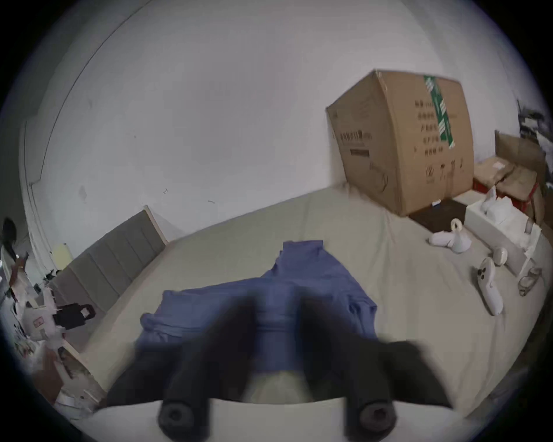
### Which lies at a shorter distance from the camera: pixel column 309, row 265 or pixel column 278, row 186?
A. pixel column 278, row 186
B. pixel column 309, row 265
B.

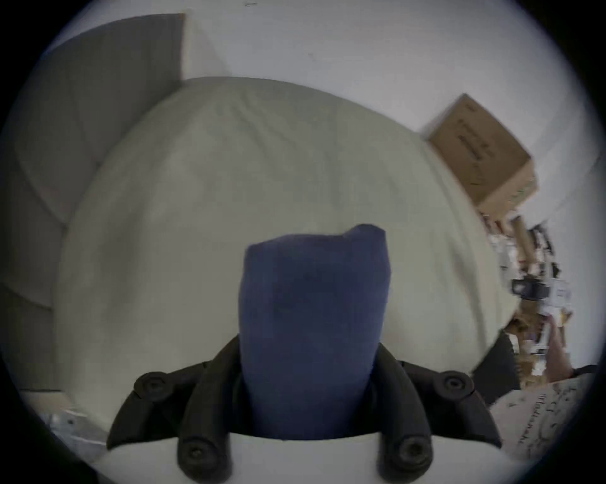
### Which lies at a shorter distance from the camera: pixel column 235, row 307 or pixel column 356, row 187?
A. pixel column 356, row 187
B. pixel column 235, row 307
B.

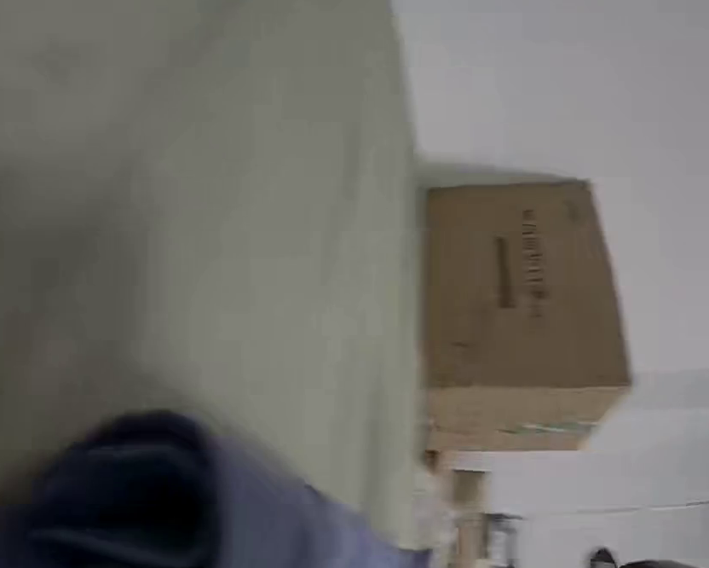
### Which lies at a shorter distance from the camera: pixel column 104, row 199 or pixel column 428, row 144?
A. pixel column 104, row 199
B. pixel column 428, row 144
A.

